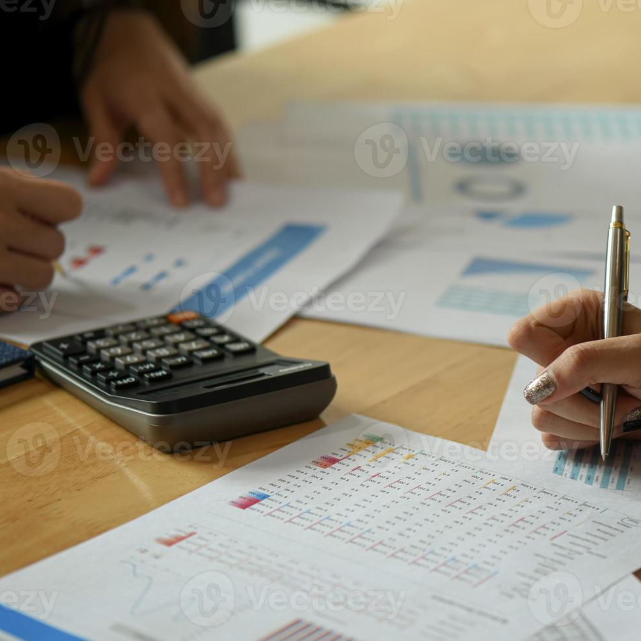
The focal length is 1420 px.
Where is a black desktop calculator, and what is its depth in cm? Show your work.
Location: (185, 379)
Edges: (36, 358), (330, 397)
Size in pixels = sqrt((330 - 36)**2 + (397 - 358)**2) = 297 px
Real size ~ 16.2 cm
Depth = focal length * real size / size in pixels = 1420 * 16.2 / 297 = 77.5 cm
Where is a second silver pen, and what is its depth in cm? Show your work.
Location: (614, 314)
Edges: (604, 456), (620, 207)
Size in pixels = sqrt((620 - 604)**2 + (456 - 207)**2) = 250 px
Real size ~ 13.2 cm
Depth = focal length * real size / size in pixels = 1420 * 13.2 / 250 = 75.0 cm
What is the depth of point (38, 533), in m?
0.70
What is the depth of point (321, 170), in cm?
113.5
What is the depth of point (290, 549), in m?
0.68
